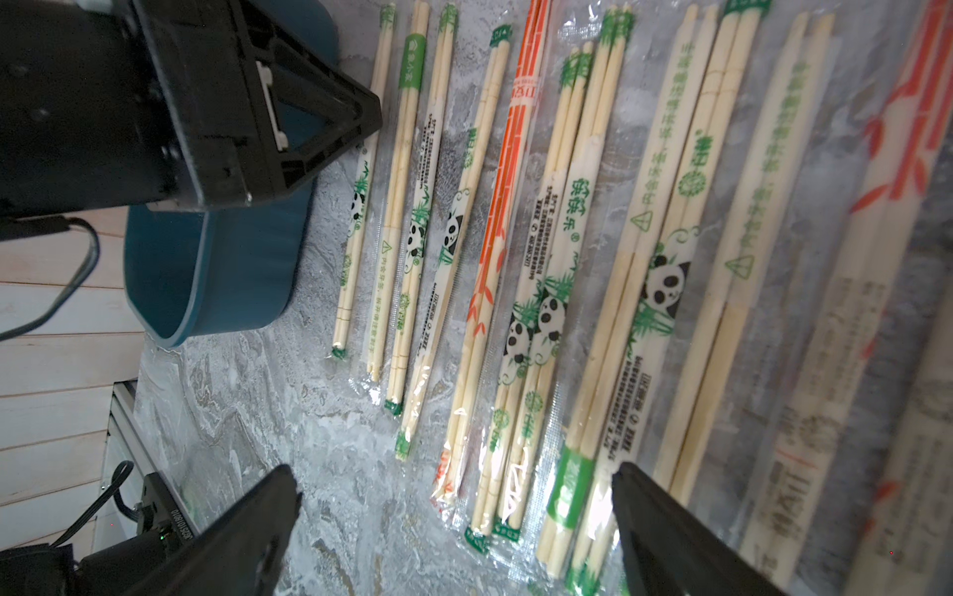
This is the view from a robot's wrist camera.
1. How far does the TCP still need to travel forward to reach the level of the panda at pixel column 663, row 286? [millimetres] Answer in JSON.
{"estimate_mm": 42}
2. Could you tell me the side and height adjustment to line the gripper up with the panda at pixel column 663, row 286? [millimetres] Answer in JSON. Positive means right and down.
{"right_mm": 69, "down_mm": -39}
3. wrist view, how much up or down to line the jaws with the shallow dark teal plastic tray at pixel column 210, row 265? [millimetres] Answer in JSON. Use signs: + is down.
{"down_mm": -17}
